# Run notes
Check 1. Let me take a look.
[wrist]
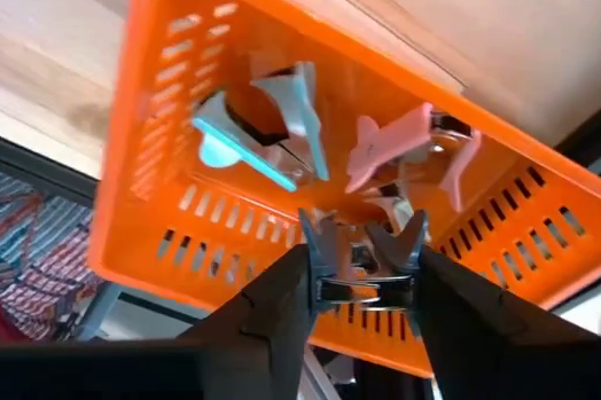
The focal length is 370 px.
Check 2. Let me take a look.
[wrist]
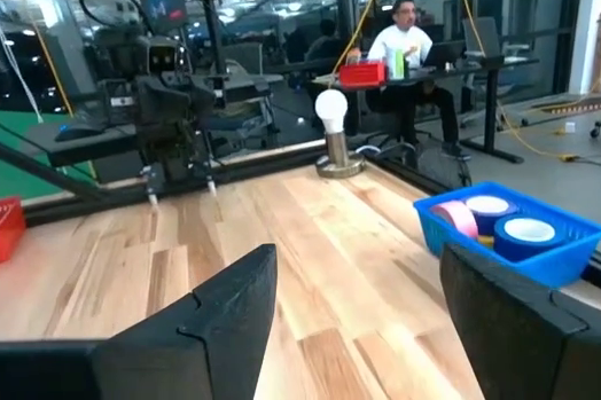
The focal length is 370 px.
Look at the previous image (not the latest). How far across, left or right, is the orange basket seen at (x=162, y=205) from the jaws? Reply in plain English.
I need to move sideways to line up with the orange basket seen at (x=162, y=205), and the move is 7.6 cm to the left.
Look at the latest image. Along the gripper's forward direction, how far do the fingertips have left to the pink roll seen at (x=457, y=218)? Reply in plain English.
Along the gripper's pointing direction, the pink roll seen at (x=457, y=218) lies ahead of the fingertips by 25.1 cm.
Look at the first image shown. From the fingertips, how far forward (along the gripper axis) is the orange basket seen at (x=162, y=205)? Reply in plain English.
Ignoring sideways offset, the orange basket seen at (x=162, y=205) is ahead of the fingertips along the gripper's axis by 3.7 cm.
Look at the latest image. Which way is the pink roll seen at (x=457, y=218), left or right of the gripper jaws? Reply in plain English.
The side of the gripper that the pink roll seen at (x=457, y=218) is on is the right.
